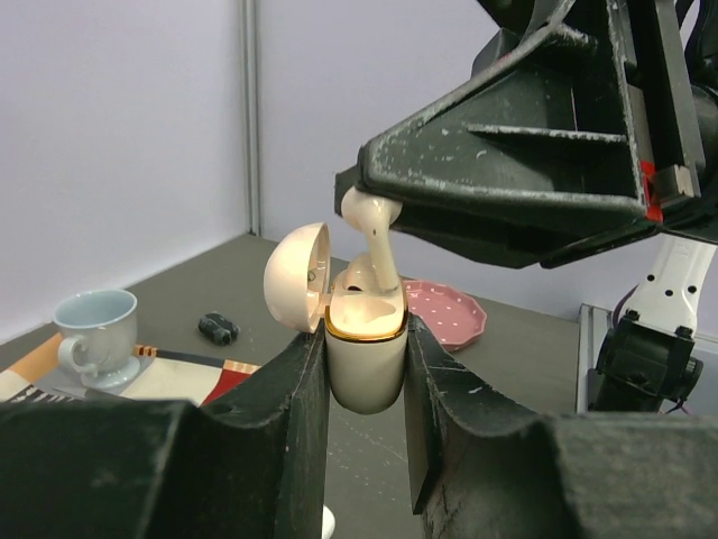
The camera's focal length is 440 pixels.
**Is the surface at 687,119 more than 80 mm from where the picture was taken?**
Yes.

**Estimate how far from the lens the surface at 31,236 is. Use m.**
Approximately 0.607 m.

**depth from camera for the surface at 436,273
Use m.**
Its depth is about 0.890 m.

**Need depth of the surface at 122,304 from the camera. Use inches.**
The depth is 20.7 in.

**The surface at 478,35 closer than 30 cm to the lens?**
No.

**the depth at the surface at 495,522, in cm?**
It's roughly 4.7 cm from the lens.

